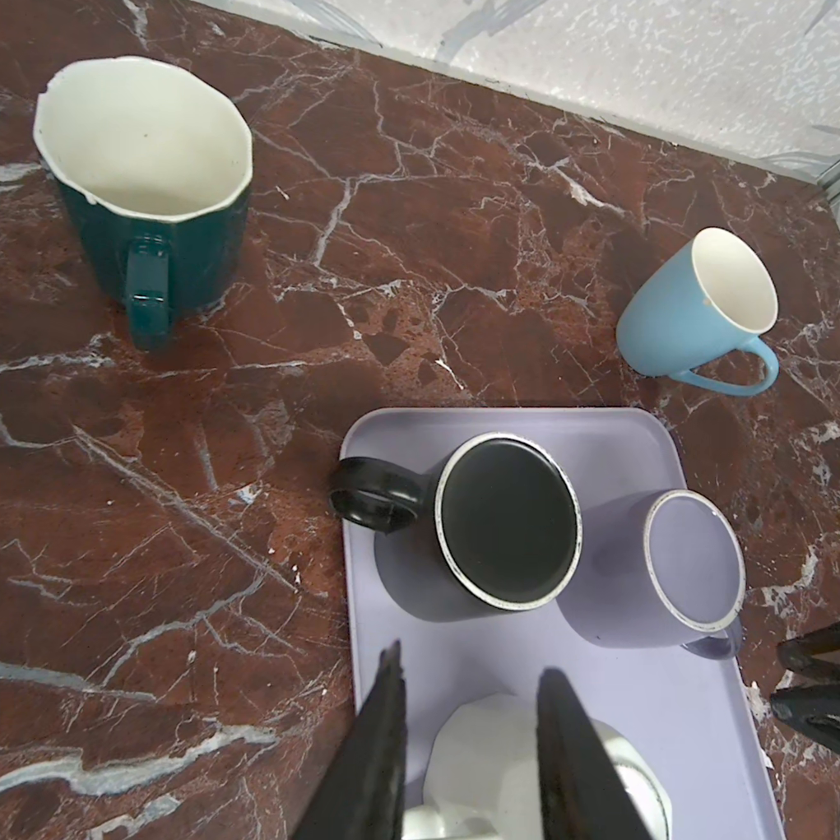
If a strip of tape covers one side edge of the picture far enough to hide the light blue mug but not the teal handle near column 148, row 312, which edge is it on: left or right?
Right
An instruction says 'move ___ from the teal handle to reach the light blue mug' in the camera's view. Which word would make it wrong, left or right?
Left
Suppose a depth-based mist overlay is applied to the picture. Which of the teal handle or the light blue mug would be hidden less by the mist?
The teal handle
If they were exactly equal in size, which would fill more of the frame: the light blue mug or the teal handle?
The teal handle
